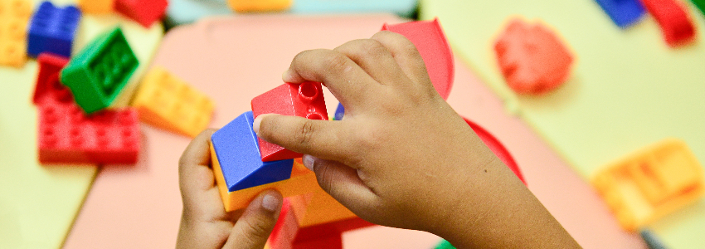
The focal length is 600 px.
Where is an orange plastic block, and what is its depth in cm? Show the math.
Position in the image: (651, 183)
Endpoints: (605, 200), (701, 165)
Size in pixels = √((701 - 605)² + (200 - 165)²) = 102 px
Actual size ≈ 6.5 cm
Distance = focal length · actual size / size in pixels = 600 · 6.5 / 102 = 38.2 cm
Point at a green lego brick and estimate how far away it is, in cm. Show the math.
Position in the image: (100, 71)
Endpoints: (77, 103), (124, 36)
Size in pixels = √((124 - 77)² + (103 - 36)²) = 82 px
Actual size ≈ 4.6 cm
Distance = focal length · actual size / size in pixels = 600 · 4.6 / 82 = 33.7 cm
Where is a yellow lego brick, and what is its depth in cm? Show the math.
Position in the image: (253, 192)
Endpoints: (218, 187), (320, 188)
Size in pixels = √((320 - 218)² + (188 - 187)²) = 102 px
Actual size ≈ 4.7 cm
Distance = focal length · actual size / size in pixels = 600 · 4.7 / 102 = 27.6 cm
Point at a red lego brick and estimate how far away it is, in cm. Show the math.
Position in the image: (80, 127)
Endpoints: (35, 90), (134, 163)
Size in pixels = √((134 - 35)² + (163 - 90)²) = 123 px
Actual size ≈ 7.0 cm
Distance = focal length · actual size / size in pixels = 600 · 7.0 / 123 = 34.1 cm
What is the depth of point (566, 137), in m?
0.40
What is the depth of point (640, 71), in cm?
43.1
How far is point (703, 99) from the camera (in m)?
0.43
